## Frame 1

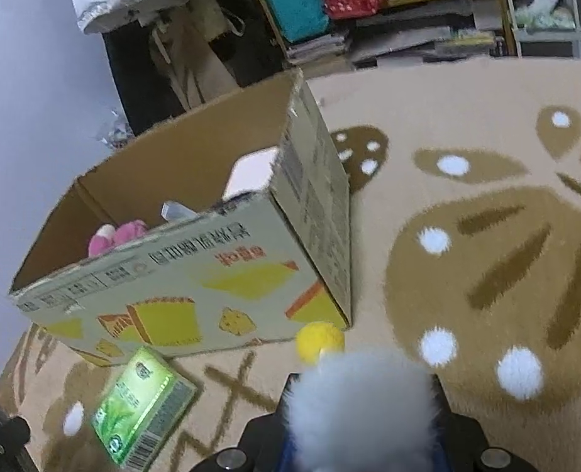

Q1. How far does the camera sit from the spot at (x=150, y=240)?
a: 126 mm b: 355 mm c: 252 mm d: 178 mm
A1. d

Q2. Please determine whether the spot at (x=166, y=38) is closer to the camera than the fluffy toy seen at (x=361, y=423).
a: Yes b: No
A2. b

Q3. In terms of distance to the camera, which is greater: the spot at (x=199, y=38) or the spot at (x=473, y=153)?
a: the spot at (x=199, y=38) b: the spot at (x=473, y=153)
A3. a

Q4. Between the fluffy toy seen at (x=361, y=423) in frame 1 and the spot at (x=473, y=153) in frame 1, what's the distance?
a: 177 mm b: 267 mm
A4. b

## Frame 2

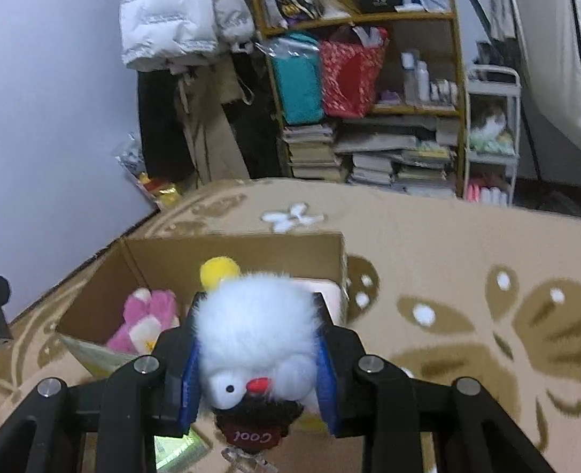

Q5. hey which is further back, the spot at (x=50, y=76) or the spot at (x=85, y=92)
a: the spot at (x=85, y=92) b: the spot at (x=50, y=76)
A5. a

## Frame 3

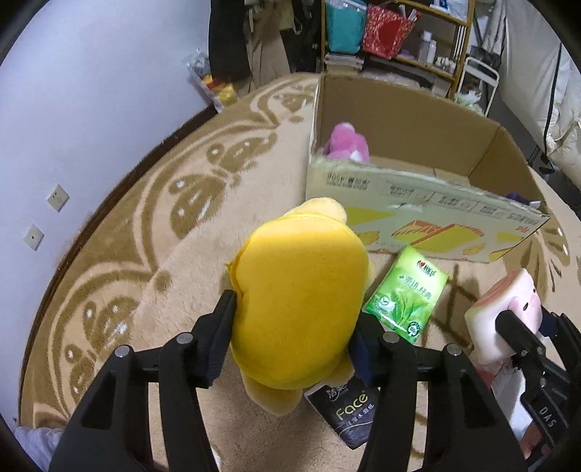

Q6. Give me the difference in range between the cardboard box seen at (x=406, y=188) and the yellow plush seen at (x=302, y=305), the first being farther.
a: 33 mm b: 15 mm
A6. a

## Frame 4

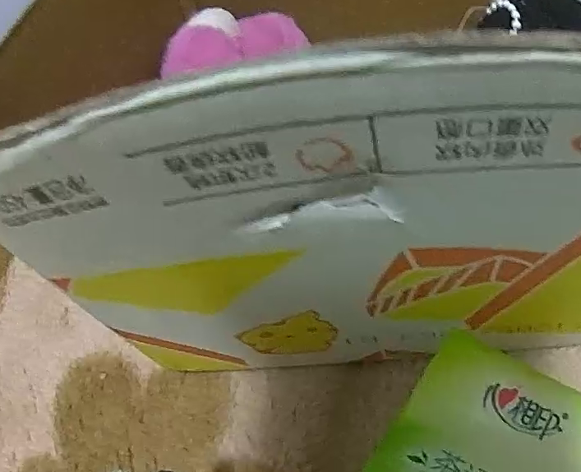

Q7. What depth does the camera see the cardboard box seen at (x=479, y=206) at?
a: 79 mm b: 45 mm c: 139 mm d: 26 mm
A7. a

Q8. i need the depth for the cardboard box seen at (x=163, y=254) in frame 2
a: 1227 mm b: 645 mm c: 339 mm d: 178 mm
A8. c

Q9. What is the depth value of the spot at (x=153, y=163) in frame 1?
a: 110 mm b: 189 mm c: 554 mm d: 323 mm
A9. d

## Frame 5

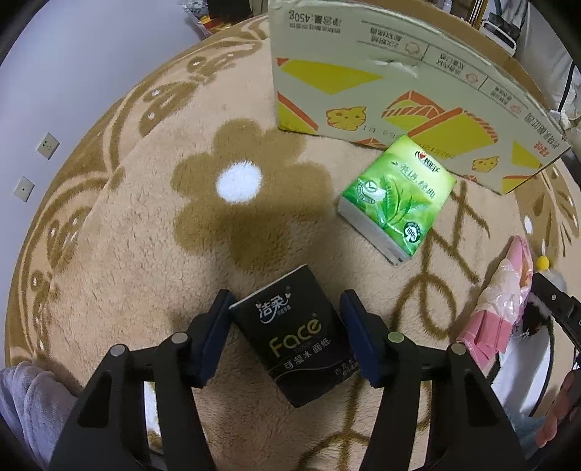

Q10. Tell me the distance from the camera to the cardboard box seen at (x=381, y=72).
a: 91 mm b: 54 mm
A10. a

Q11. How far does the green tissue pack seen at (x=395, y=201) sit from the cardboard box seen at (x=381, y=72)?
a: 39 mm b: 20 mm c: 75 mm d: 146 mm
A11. c

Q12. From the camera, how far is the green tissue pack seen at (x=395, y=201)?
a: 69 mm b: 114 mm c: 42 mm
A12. b

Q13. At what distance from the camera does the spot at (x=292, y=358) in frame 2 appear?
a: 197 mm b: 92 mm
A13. b

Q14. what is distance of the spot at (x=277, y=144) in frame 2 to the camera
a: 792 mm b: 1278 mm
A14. b

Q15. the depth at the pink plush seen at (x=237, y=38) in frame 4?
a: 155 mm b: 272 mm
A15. a

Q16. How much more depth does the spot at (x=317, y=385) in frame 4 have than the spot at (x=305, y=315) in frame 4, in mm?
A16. 29 mm

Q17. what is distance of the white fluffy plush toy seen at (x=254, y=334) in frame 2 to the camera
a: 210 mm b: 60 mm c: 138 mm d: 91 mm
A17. d

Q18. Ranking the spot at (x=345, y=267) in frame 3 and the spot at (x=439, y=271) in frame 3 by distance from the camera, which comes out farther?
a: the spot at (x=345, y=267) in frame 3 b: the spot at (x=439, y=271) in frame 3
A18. b

